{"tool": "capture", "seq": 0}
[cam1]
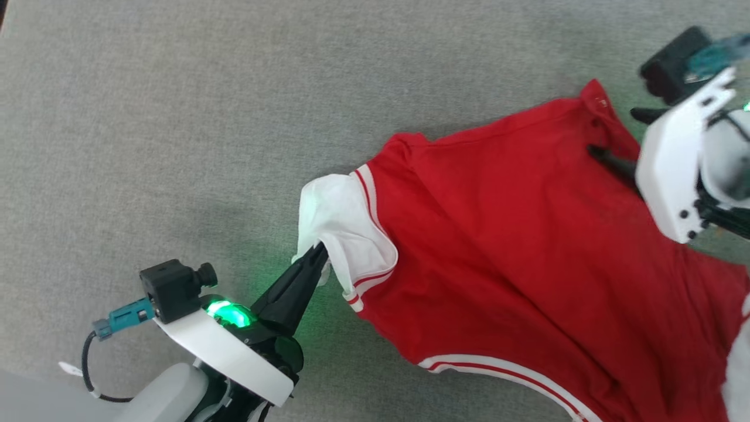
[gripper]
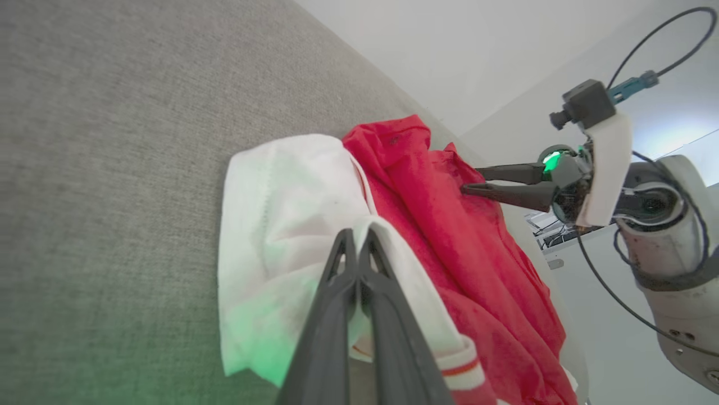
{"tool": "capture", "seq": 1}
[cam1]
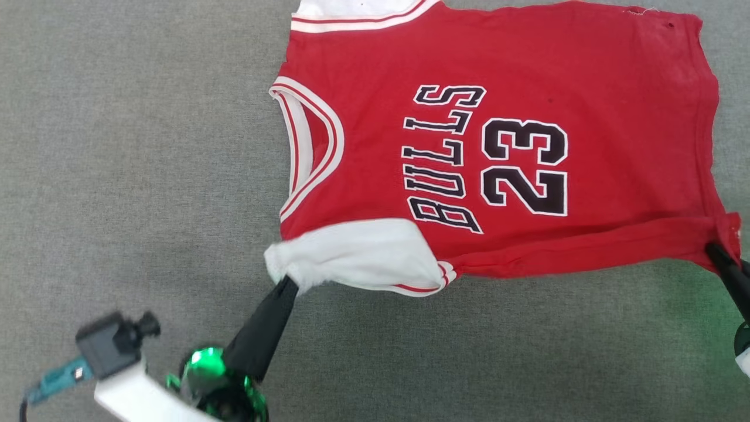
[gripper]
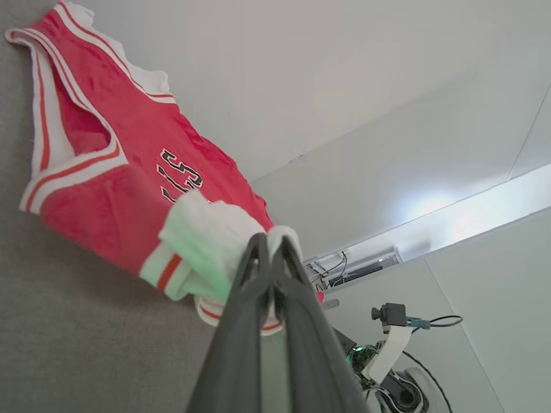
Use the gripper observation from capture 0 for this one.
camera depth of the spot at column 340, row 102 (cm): 22.2
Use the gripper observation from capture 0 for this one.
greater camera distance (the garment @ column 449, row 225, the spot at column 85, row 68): garment @ column 449, row 225
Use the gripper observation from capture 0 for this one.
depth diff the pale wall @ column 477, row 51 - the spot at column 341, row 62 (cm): 32.8
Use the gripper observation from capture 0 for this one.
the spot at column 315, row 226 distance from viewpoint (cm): 11.1
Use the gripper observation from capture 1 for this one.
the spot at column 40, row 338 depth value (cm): 14.1
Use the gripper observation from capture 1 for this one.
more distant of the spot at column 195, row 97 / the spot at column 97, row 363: spot at column 195, row 97
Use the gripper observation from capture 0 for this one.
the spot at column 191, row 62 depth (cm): 14.6
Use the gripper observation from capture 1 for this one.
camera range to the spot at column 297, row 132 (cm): 78.2
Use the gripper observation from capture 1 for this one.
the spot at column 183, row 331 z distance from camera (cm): 23.1
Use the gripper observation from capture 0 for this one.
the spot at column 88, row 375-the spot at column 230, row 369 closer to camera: spot at column 88, row 375
